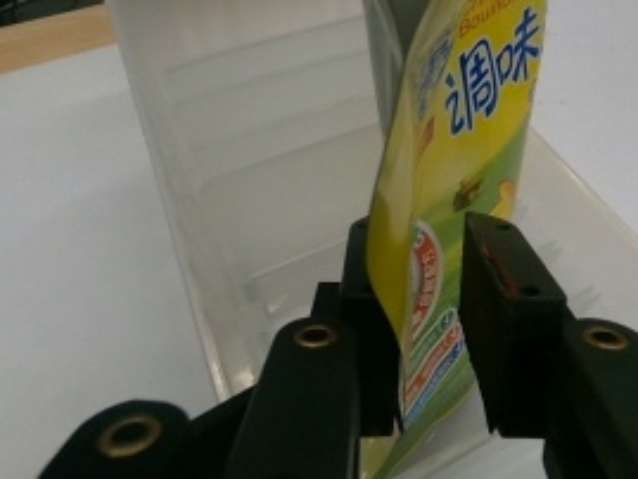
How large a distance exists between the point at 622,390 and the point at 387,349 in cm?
3.6

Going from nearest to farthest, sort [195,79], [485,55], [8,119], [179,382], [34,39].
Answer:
[485,55]
[179,382]
[195,79]
[8,119]
[34,39]

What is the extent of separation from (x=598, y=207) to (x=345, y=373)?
8.79 inches

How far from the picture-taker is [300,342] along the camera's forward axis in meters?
0.074

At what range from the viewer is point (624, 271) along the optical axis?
0.718ft

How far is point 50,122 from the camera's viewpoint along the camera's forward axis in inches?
12.24

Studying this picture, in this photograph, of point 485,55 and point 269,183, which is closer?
point 485,55

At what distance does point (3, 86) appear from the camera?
0.333 metres

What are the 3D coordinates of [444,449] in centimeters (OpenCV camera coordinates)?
(4.5, 7.6, 18.3)

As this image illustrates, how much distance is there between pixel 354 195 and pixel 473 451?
12.8 cm

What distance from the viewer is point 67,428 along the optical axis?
206 mm

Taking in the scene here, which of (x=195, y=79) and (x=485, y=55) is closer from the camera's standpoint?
(x=485, y=55)

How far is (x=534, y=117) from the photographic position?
280 mm

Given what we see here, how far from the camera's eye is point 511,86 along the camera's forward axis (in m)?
0.136

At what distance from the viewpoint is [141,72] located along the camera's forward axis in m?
0.201

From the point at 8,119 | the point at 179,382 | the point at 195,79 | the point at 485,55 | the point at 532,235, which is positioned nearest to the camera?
the point at 485,55

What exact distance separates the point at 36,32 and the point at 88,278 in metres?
0.256

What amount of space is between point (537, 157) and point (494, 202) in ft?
0.408

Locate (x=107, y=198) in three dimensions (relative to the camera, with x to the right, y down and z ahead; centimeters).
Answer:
(-10.5, -2.1, 27.3)

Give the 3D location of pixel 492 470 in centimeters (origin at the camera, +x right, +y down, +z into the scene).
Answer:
(6.2, 8.2, 17.8)

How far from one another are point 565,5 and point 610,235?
0.203 meters

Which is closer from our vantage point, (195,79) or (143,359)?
(143,359)

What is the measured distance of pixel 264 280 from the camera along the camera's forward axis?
9.04 inches
